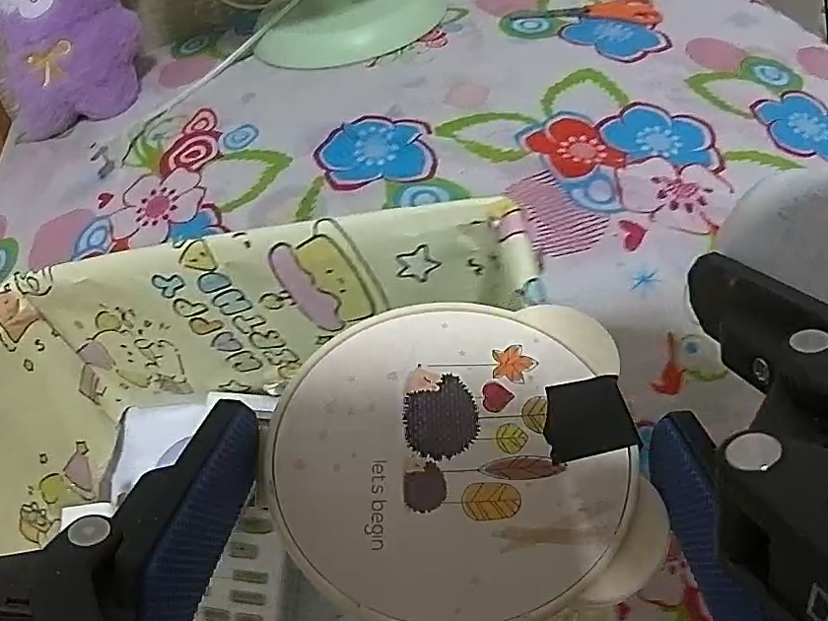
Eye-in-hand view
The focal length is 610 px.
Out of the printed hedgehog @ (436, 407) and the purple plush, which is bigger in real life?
The purple plush.
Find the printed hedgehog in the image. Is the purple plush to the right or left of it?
Left.
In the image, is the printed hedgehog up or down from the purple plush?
Down.
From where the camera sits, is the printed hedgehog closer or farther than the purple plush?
Closer.
